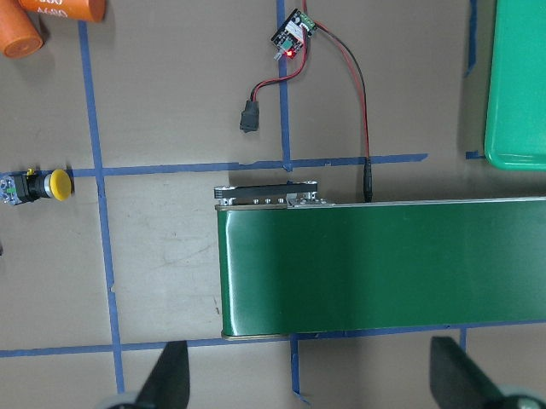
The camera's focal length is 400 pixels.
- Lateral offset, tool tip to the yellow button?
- left by 10.8 inches
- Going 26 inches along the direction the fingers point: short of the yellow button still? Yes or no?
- no
